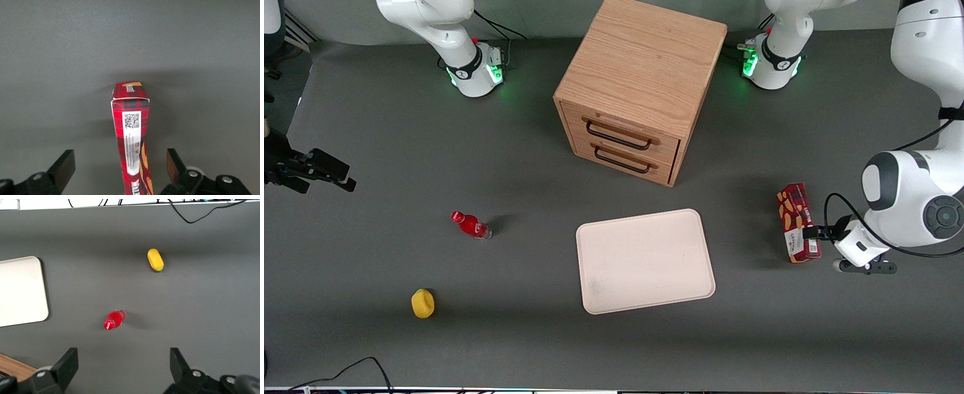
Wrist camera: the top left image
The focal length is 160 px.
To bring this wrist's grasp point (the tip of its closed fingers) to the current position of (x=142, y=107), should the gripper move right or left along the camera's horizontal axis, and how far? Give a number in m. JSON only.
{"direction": "right", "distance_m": 0.024}

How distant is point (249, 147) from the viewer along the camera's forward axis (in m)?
0.306

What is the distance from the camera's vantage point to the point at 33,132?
0.274m

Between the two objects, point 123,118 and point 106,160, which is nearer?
point 123,118

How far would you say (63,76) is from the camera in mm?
250

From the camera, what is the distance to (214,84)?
0.266m

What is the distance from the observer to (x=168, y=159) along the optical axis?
141 mm

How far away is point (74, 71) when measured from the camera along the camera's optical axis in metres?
0.248

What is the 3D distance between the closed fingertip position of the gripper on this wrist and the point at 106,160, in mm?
152

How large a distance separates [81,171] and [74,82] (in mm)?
173

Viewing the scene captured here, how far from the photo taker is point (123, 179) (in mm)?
187

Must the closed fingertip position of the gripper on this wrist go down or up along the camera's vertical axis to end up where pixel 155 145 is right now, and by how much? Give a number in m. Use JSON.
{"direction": "down", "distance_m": 0.034}

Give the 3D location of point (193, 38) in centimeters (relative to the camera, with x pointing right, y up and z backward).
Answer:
(9.7, 9.5, -24.4)

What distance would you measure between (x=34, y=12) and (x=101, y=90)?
0.146 m

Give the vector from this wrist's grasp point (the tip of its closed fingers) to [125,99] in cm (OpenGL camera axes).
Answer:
(0.6, 5.3, -0.5)

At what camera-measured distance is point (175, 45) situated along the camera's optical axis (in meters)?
0.245

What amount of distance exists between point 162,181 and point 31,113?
0.279 metres

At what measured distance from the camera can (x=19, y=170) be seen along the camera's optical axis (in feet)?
0.966

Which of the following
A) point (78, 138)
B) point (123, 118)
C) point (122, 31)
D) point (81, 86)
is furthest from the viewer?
point (78, 138)

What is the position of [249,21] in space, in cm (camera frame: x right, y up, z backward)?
(18.1, 11.9, -24.1)

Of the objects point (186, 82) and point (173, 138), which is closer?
point (186, 82)

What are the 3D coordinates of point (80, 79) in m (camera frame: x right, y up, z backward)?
(-0.081, 0.032, -0.253)

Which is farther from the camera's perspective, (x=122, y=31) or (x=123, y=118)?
(x=122, y=31)

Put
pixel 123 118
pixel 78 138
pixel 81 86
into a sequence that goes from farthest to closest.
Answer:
1. pixel 78 138
2. pixel 81 86
3. pixel 123 118

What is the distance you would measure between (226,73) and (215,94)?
0.038m

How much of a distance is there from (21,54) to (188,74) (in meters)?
0.262

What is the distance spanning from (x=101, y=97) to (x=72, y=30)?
0.110 m
